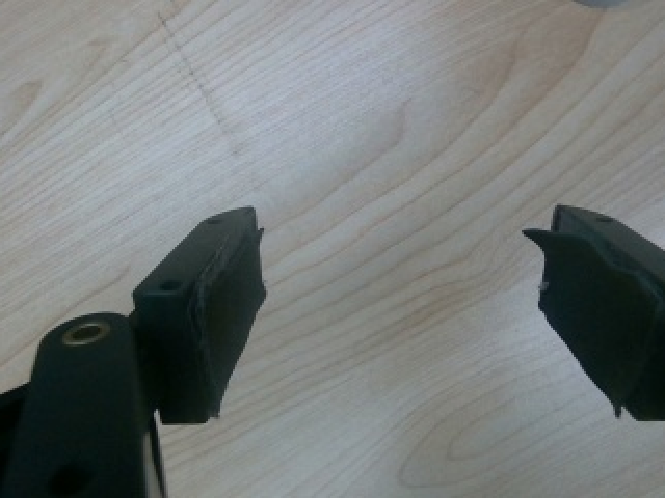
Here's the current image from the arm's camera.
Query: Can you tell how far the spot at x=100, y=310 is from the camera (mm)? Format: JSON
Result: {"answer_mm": 200}
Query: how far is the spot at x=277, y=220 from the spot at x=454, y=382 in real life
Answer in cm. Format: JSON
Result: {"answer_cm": 9.6}
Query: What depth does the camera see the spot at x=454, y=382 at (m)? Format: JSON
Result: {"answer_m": 0.172}
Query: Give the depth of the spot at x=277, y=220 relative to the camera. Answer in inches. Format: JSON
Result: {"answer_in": 7.4}
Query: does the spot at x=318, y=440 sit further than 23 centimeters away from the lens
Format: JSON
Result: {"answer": false}
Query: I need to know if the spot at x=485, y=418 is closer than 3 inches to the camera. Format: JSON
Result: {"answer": false}
